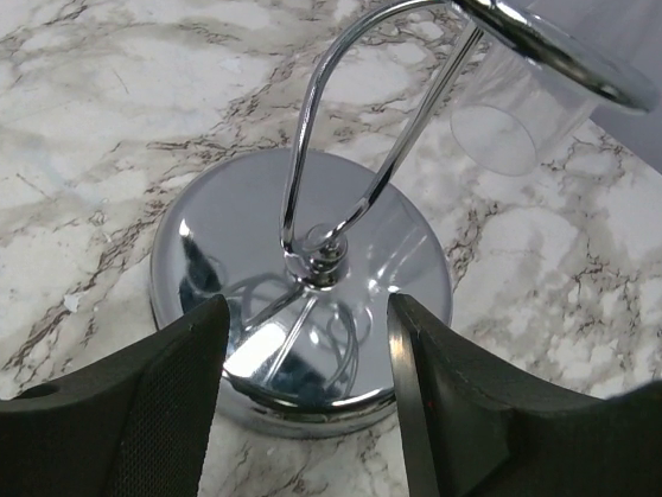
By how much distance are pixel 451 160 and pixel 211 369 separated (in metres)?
0.232

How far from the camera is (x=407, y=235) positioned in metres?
0.243

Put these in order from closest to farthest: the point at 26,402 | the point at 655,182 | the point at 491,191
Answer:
the point at 26,402 → the point at 491,191 → the point at 655,182

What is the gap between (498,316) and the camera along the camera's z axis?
256mm

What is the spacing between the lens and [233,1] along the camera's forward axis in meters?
0.329

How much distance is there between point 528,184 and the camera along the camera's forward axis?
0.317 metres

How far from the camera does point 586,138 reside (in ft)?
1.193

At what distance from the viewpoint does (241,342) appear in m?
0.193

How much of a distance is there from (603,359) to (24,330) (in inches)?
11.42

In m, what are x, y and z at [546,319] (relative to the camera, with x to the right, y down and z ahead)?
(0.123, 0.041, 0.264)

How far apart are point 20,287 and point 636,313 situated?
1.096 feet

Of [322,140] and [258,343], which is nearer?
[258,343]

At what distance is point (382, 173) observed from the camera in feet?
0.568

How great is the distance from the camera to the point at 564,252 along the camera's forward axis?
29.5cm

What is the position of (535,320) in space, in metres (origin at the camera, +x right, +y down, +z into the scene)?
(0.116, 0.041, 0.261)

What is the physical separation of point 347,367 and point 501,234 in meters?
0.144

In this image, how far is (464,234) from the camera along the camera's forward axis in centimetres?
27.9

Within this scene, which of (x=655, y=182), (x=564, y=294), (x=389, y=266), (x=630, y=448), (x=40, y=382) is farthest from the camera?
(x=655, y=182)

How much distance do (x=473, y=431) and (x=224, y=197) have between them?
0.584 ft

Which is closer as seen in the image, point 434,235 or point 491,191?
point 434,235

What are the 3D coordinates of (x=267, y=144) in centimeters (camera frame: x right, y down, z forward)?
(-3.7, -6.1, 27.3)

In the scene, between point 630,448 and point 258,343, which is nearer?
point 630,448
